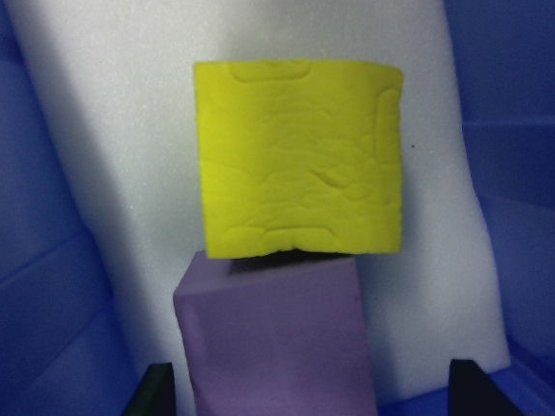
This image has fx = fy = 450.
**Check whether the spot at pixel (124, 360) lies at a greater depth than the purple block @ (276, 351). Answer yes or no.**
yes

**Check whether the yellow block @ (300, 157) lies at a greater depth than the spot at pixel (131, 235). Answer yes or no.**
no

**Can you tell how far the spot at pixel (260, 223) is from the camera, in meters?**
approximately 0.134 meters

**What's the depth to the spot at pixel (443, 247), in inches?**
approximately 7.8 inches

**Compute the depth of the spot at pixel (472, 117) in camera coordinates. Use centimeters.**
approximately 18.5 centimeters

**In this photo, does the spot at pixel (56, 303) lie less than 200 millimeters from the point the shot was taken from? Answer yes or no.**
yes

